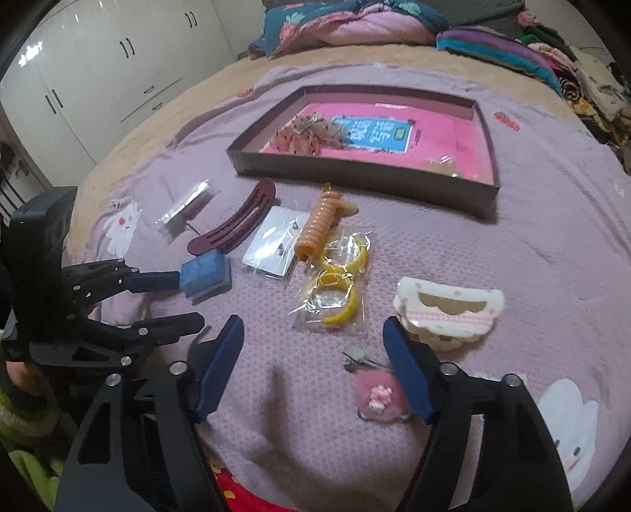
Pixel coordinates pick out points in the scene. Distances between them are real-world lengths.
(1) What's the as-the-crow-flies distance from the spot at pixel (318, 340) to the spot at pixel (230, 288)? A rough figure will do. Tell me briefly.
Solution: It's about 9 centimetres.
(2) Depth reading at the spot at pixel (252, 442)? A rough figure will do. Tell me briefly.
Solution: Roughly 13 centimetres from the viewpoint.
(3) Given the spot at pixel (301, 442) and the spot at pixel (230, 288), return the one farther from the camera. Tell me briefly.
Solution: The spot at pixel (230, 288), it's more distant.
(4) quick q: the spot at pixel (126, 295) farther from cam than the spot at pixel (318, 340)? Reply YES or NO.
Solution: YES
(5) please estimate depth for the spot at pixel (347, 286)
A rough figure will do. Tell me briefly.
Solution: Looks like 16 centimetres.
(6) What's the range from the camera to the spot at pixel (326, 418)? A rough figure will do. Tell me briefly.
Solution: 13 centimetres or so.
